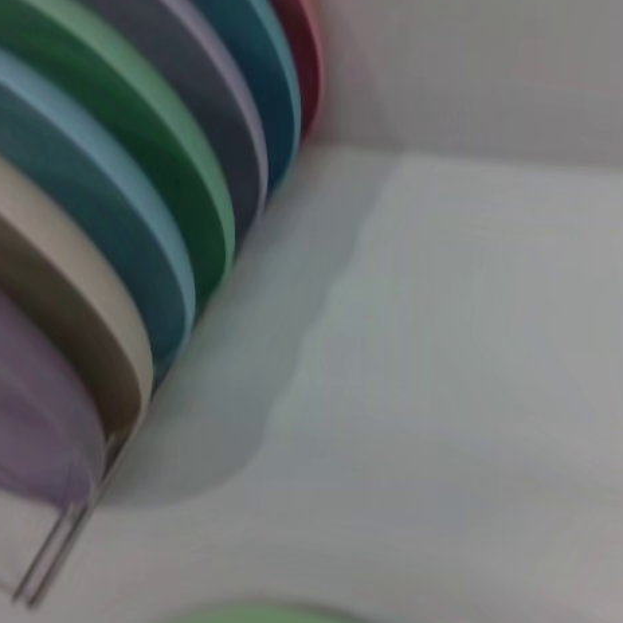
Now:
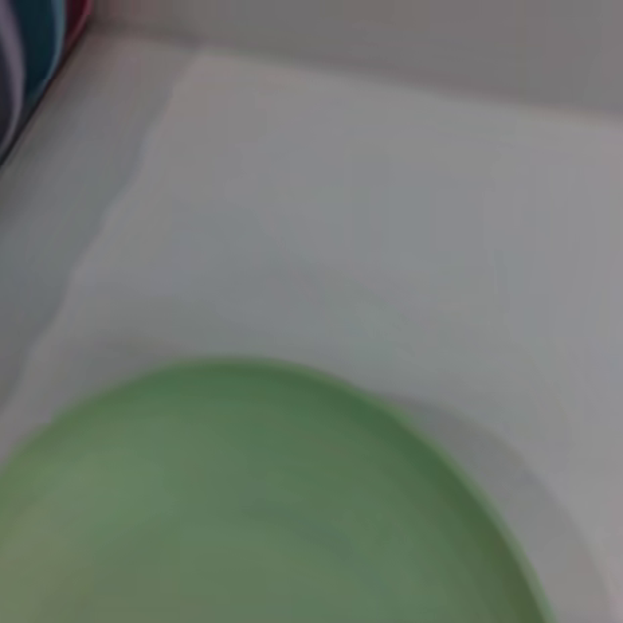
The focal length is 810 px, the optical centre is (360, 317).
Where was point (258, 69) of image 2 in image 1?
[457, 168]
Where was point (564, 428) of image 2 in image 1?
out of view
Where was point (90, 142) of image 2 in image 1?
[308, 240]
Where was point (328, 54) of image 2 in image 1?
[525, 152]
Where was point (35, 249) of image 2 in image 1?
[262, 334]
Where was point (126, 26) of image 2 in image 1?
[337, 137]
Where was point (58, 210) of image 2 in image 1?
[281, 299]
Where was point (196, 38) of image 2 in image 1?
[401, 144]
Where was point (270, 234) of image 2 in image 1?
[476, 318]
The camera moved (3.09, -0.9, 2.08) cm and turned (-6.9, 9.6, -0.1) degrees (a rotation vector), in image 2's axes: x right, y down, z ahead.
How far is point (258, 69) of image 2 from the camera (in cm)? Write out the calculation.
Match in image 1: (457, 168)
Lens distortion: small
With the camera's turn undone = (457, 168) rotated by (6.9, -9.6, 0.1) degrees = (322, 65)
Parallax in x = 322 − 258 = 64 px
Pixels from centre = 322 − 360 = -38 px
Depth = (focal length × move right − pixels from centre × move ahead) / parallax = (810 × 3.09 − (-38) × 2.08) / 64 = (2502.9 − (-79.04)) / 64 = 2581.94 / 64 = 40.3 cm
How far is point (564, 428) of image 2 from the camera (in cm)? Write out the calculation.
Match in image 1: out of view, so can't triangulate
Estimated depth ≈ 31.2 cm
